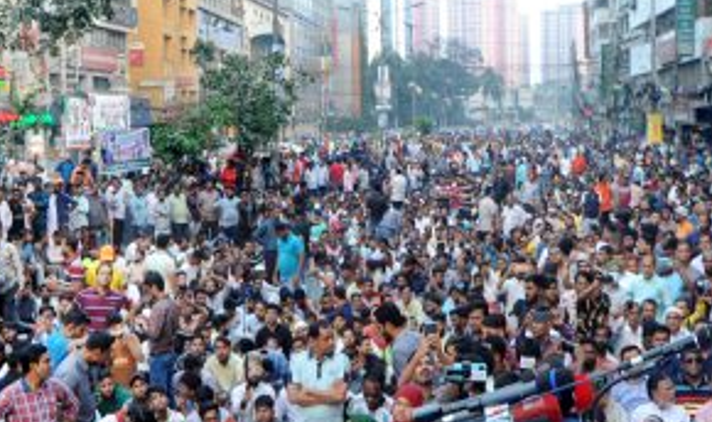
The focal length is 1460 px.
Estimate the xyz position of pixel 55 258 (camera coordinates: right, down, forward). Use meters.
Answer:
(-3.87, 0.62, 18.64)

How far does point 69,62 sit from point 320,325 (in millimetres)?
40458

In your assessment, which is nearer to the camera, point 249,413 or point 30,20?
point 249,413

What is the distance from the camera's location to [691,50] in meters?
55.2

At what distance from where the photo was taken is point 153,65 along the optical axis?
65.0 m

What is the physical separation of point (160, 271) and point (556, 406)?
37.1ft

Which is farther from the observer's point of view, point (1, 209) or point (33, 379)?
point (1, 209)

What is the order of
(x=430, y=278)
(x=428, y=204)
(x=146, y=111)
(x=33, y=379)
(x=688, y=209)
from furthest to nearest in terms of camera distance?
1. (x=146, y=111)
2. (x=428, y=204)
3. (x=688, y=209)
4. (x=430, y=278)
5. (x=33, y=379)

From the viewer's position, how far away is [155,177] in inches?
1056

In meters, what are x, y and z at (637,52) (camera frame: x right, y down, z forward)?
(14.91, -8.35, 78.59)

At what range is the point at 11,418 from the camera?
858 cm

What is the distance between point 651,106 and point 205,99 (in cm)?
3303

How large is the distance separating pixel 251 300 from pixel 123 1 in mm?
46914

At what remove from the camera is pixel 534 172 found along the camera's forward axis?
35453mm

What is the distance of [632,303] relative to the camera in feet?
41.4

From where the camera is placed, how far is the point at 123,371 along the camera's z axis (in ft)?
35.4

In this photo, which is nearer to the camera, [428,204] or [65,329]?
[65,329]

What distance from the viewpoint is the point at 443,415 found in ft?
10.1

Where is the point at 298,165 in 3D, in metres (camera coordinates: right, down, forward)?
(-1.44, -1.12, 36.28)

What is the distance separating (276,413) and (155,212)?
43.9ft

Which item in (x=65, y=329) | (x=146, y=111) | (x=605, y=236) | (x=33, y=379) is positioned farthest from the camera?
(x=146, y=111)

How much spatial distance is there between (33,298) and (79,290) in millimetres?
2487

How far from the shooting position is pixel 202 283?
50.4 feet
